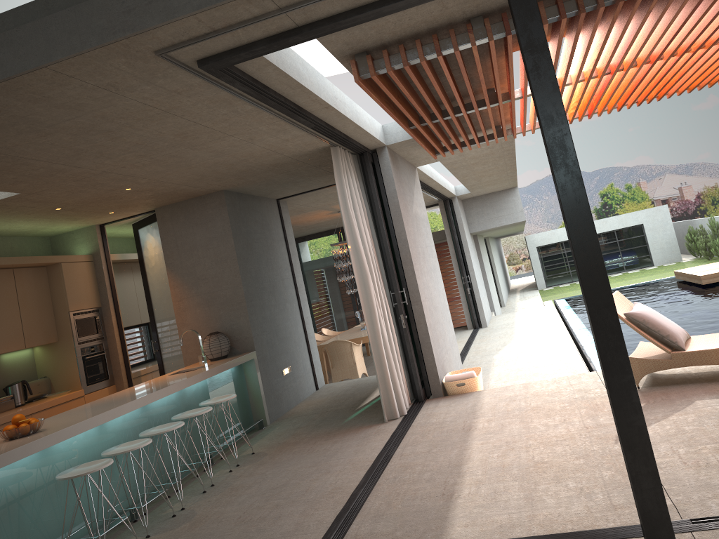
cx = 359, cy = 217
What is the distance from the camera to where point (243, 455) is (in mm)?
6296

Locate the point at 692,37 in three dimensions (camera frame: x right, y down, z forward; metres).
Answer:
(2.65, -1.43, 4.93)

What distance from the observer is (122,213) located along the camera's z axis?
7897 mm

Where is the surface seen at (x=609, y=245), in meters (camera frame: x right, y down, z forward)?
(12.32, 1.37, 30.55)

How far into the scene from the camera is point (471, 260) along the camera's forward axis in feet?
49.7

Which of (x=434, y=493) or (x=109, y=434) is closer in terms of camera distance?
(x=434, y=493)

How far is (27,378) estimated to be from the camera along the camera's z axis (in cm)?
755

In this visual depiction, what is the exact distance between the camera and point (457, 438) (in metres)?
5.29

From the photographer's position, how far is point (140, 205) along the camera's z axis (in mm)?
7662

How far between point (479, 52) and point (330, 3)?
67.8 inches

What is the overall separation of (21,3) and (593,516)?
15.0ft

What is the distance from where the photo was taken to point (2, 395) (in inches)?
282

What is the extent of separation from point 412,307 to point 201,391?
2501 millimetres

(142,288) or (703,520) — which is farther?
(142,288)

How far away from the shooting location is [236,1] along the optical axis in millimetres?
3057

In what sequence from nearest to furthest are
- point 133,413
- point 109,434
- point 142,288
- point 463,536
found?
point 463,536 → point 109,434 → point 133,413 → point 142,288

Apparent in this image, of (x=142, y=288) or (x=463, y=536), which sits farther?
(x=142, y=288)

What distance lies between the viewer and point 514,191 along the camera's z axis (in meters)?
16.3

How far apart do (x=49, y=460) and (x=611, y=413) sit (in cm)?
433

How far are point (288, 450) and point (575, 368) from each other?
14.1ft

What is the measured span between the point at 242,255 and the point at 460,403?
3.26 metres

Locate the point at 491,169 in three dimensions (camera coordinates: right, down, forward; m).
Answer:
(2.47, -0.90, 11.66)

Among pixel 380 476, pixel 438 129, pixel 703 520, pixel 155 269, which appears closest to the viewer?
pixel 703 520
